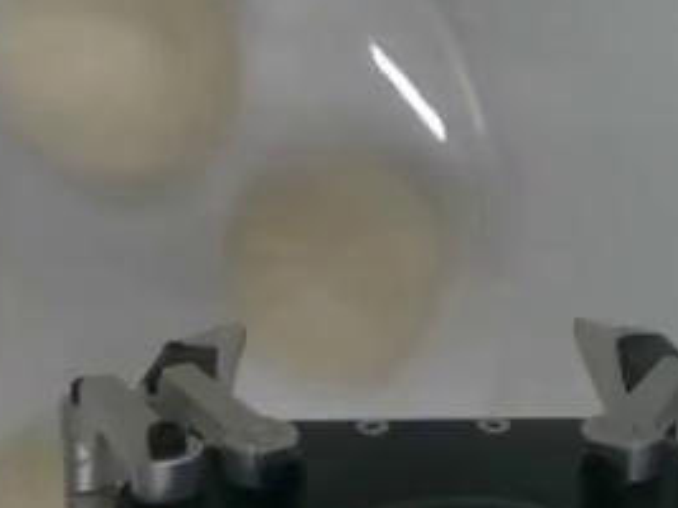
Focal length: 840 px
For my lab report, what is the width of the bun at (328, 262)?
8.4 centimeters

distance from camera to the bun at (328, 262)?
30.9 centimeters

